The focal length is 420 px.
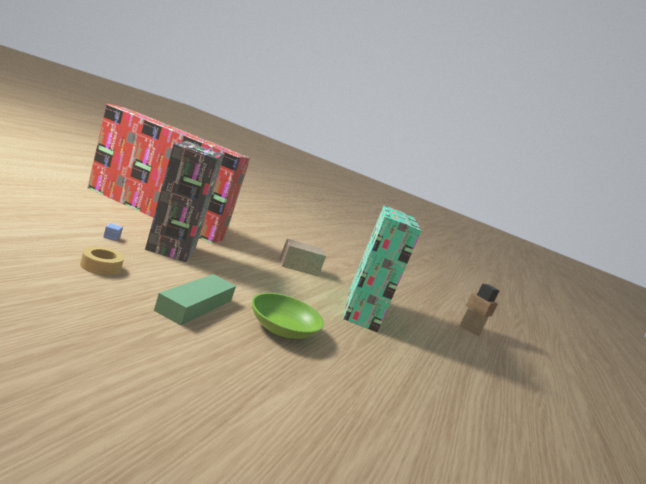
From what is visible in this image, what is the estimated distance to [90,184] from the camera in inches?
33.87

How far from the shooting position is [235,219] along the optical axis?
1053mm

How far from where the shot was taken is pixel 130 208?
840mm

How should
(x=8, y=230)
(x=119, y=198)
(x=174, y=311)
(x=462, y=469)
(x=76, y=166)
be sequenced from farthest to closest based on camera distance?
1. (x=76, y=166)
2. (x=119, y=198)
3. (x=8, y=230)
4. (x=174, y=311)
5. (x=462, y=469)

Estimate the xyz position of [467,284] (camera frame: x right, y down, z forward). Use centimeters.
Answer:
(45.1, 13.3, 130.5)

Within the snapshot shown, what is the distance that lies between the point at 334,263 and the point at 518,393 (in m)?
0.47

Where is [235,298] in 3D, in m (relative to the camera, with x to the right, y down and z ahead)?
(-0.131, 0.084, 0.625)

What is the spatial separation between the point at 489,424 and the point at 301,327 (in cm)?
27.8

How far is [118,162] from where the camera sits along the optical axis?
0.84 metres

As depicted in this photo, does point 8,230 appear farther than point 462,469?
Yes

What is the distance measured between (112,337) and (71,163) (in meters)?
0.74

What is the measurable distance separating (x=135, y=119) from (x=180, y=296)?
0.47 m

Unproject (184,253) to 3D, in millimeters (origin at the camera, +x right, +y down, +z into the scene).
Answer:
(-225, 19, 680)

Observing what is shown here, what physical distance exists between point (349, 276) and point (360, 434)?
523mm

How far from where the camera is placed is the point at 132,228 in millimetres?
740

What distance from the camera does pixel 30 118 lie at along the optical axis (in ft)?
4.33

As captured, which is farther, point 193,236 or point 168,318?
point 193,236

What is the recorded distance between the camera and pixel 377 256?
26.21 inches

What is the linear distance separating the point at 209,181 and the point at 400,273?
13.13 inches

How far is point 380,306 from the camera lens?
0.68m

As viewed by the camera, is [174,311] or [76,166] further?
[76,166]

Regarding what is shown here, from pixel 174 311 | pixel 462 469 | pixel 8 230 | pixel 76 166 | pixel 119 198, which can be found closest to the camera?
pixel 462 469

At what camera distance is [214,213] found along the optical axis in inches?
31.53
